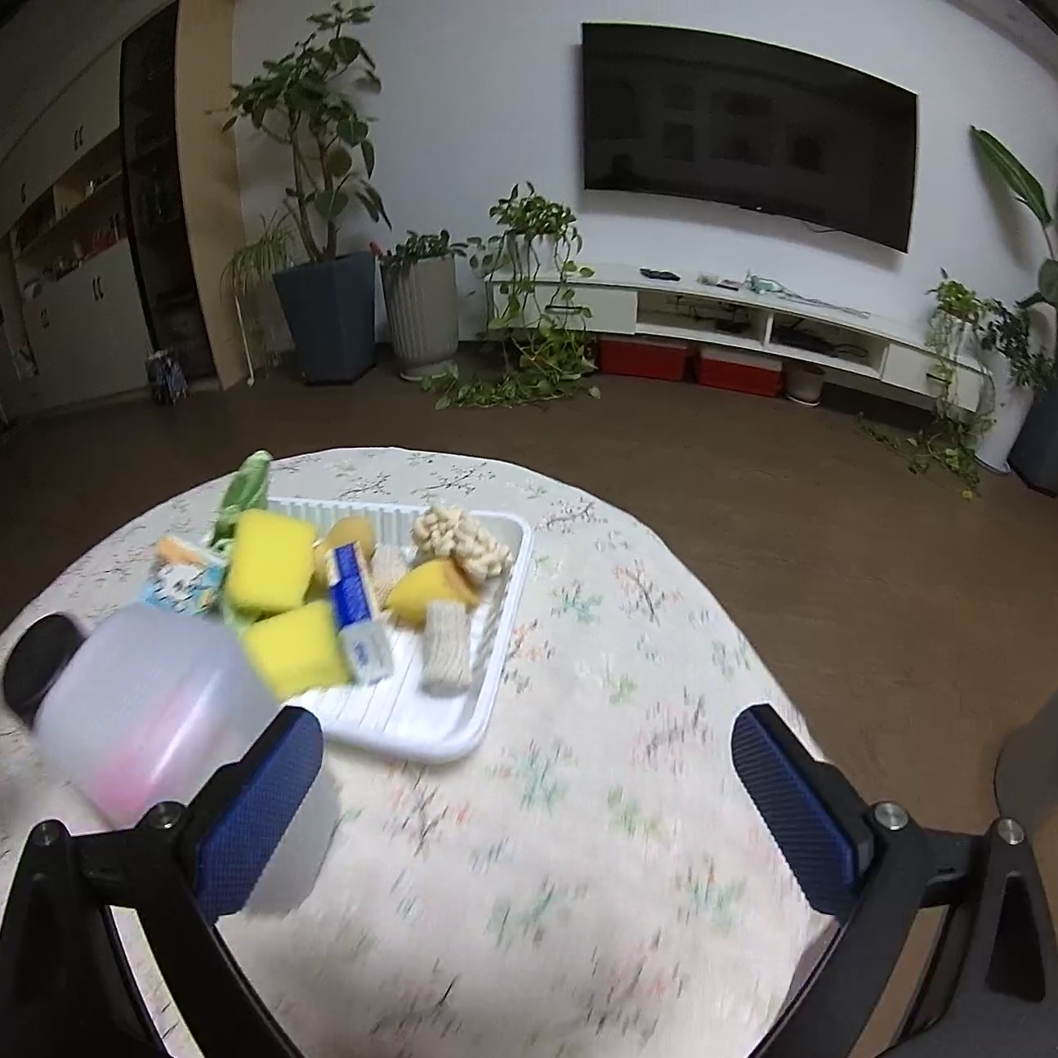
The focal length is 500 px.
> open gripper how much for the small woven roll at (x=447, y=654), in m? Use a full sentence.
To fit around the small woven roll at (x=447, y=654), the fingers should spread 0.029 meters.
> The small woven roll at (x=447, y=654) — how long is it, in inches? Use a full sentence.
The overall length of the small woven roll at (x=447, y=654) works out to 2.2 inches.
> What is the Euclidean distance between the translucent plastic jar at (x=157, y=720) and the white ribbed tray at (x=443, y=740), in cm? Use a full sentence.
As the crow flies, the translucent plastic jar at (x=157, y=720) to the white ribbed tray at (x=443, y=740) is 13.4 centimeters.
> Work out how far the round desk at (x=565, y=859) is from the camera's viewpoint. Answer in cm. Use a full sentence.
Looking through the camera, the round desk at (x=565, y=859) is about 21.0 centimeters away.
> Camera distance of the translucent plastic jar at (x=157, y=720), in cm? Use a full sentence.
In camera coordinates, the translucent plastic jar at (x=157, y=720) has a depth of 12.8 centimeters.
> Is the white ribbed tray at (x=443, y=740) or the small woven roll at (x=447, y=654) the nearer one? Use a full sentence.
When the white ribbed tray at (x=443, y=740) and the small woven roll at (x=447, y=654) are compared by distance to the camera, the closer is the white ribbed tray.
